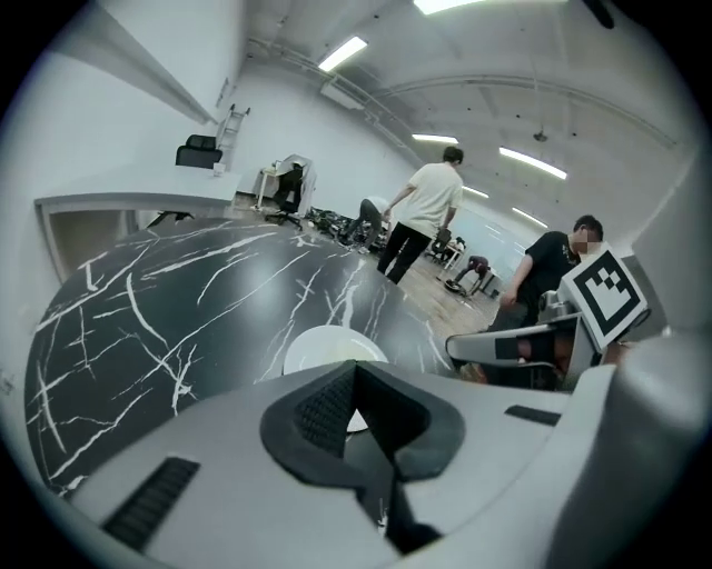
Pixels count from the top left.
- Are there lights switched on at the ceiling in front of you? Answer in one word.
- Yes
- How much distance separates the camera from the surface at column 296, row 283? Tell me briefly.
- Estimated at 0.33 metres.
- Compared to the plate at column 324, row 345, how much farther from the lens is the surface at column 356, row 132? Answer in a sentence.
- The surface at column 356, row 132 is 3.22 metres farther back.
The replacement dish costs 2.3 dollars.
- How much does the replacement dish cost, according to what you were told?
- The replacement dish costs 2.3 dollars.
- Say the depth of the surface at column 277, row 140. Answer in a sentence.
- The camera is 2.77 metres from the surface at column 277, row 140.
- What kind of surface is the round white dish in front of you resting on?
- A dark, marble-patterned tabletop
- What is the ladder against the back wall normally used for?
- It is used for climbing up to reach high places.
